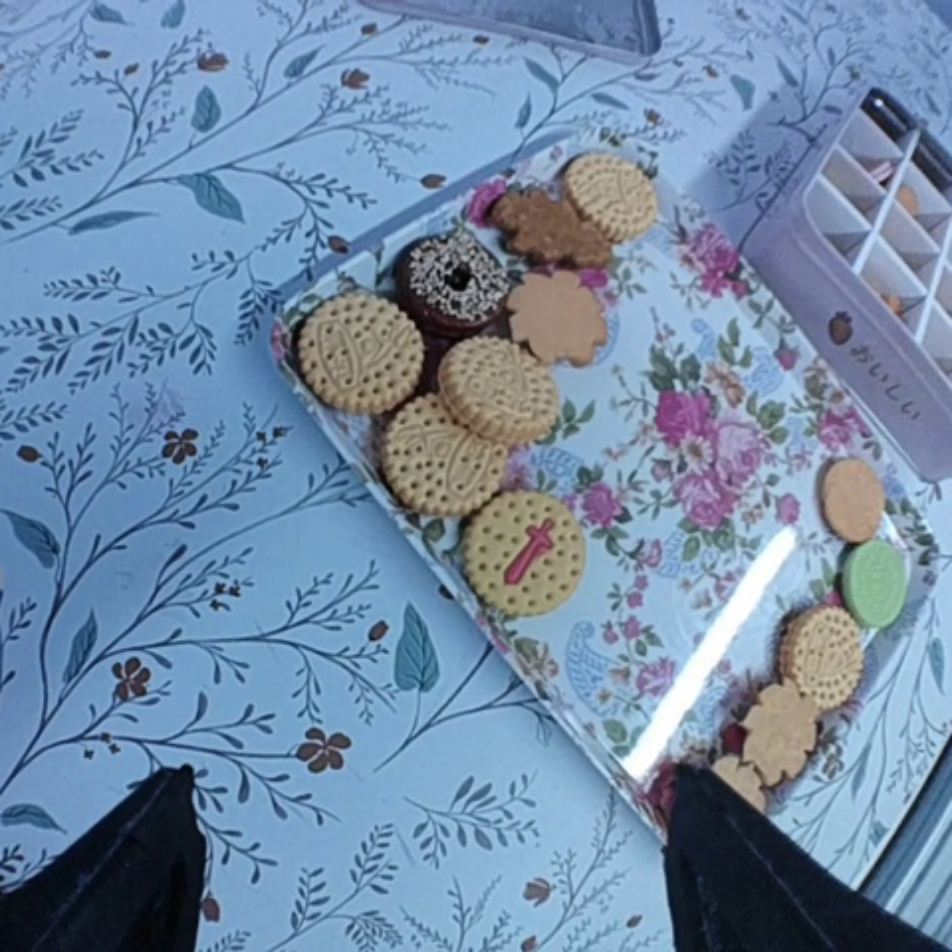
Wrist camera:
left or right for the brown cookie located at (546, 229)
right
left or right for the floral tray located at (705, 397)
right
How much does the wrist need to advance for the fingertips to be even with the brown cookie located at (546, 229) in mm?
238 millimetres
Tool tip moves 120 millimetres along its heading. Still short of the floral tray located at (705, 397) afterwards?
yes
